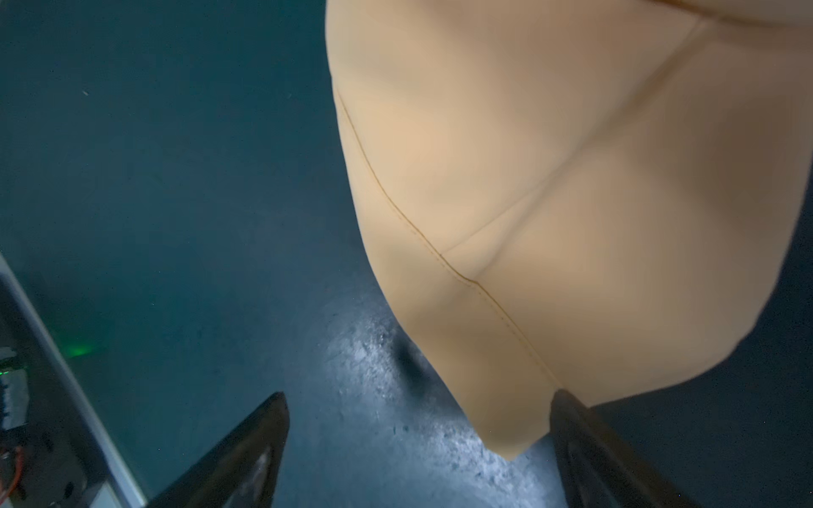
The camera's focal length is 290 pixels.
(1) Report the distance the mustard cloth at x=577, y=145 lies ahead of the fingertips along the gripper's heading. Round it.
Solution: Approx. 0.05 m.
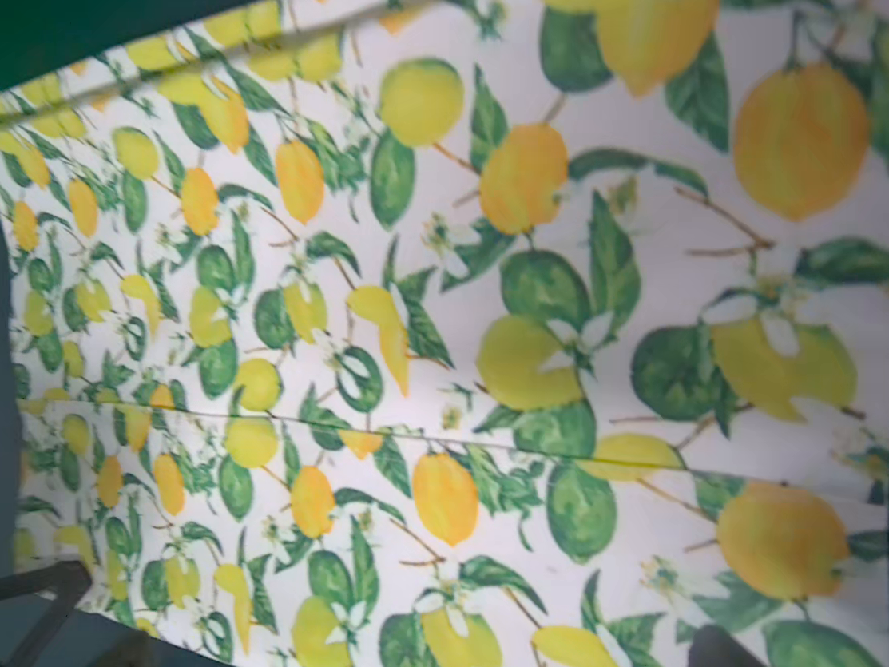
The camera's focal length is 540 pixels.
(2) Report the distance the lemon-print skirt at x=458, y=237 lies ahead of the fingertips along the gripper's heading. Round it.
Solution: Approx. 0.09 m.
